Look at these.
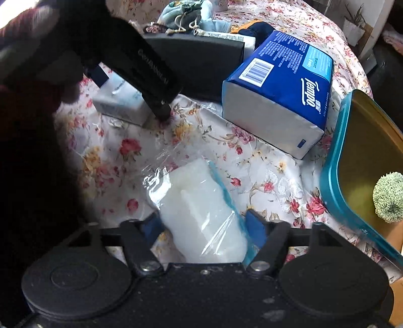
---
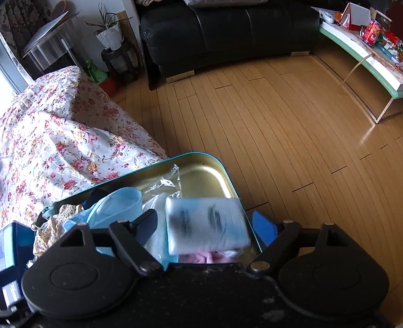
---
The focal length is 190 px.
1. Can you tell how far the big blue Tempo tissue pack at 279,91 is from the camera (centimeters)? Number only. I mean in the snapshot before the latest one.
14.4
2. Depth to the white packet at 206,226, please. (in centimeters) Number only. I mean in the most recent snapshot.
16.6
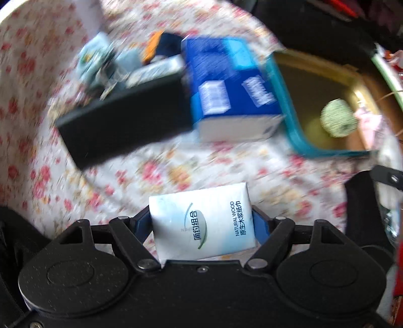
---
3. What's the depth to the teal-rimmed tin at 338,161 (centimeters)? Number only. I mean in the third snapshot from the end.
15.2
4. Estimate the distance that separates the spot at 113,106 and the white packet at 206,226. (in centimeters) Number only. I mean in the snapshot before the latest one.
54.4
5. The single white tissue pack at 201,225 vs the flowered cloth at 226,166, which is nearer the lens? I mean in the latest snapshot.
single white tissue pack
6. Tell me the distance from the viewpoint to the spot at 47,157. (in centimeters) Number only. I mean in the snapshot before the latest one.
29.6
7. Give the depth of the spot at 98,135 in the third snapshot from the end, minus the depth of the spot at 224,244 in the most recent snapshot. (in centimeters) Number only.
8.3
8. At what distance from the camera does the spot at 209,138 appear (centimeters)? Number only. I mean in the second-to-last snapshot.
74.9
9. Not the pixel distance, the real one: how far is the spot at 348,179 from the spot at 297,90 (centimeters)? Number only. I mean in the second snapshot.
50.4
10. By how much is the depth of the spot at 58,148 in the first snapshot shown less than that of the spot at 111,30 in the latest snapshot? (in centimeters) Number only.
14.6
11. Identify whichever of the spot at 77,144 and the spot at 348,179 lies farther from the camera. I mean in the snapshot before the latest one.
spot at 348,179
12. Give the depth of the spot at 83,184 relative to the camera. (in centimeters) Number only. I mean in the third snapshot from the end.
17.4
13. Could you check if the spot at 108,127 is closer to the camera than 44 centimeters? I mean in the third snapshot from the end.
Yes.
